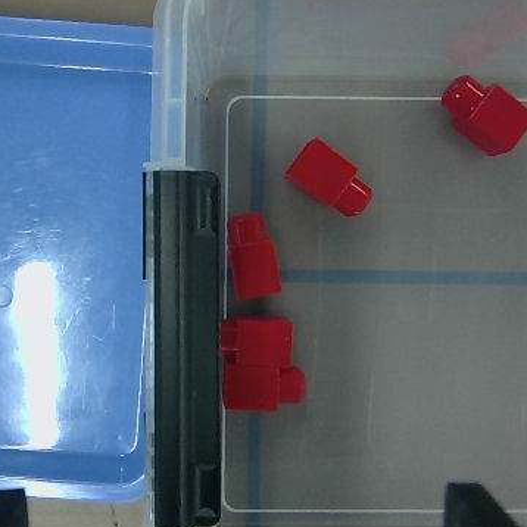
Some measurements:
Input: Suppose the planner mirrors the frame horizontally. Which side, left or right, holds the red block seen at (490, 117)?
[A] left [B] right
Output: [A]
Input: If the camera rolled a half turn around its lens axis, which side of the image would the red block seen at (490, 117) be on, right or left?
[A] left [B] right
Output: [A]
